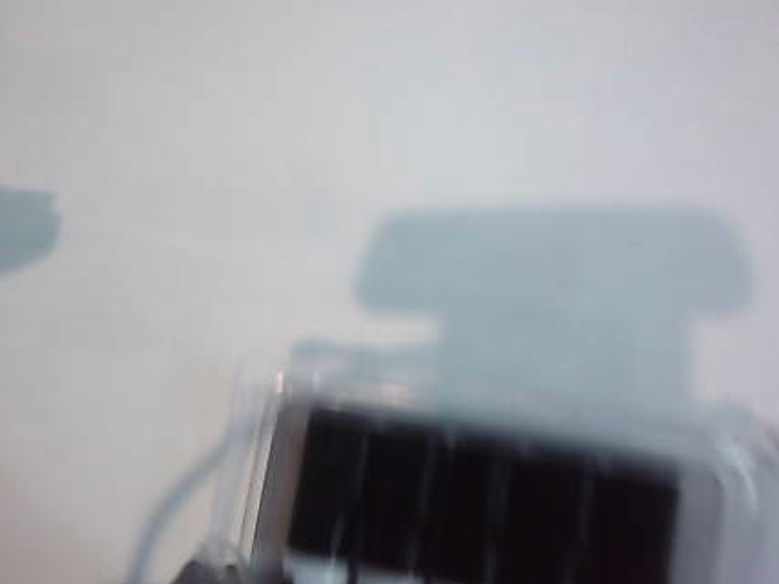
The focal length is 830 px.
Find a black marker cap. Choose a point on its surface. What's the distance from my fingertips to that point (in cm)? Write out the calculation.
Where the fingertips would meet: at (210, 581), depth ≈ 9.6 cm
Black marker cap: at (332, 453), depth ≈ 17.9 cm
Forward = object depth − fingertip depth = 17.9 − 9.6 = 8.3 cm
Right of the fingertips ≈ 1.9 cm
Down from the fingertips ≈ 0.5 cm
Straight-line distance = √(forward² + right² + down²) = √(8.3² + 1.9² + 0.5²) = 8.5 cm
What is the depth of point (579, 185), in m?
0.193
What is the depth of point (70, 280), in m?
0.215
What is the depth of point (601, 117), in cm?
19.6
